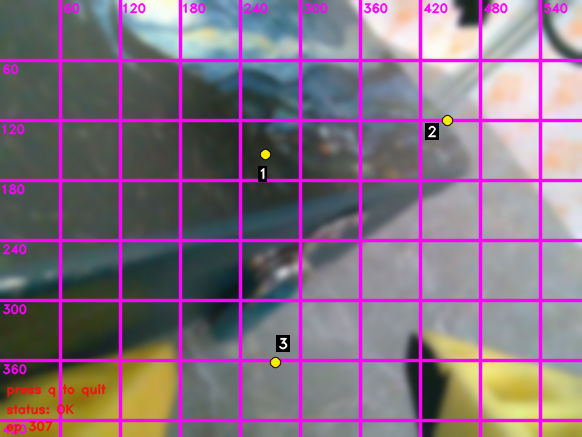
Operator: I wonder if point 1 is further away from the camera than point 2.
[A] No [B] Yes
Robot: A
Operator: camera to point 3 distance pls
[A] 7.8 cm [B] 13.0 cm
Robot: B
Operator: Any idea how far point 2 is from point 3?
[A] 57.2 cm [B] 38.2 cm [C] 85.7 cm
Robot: B
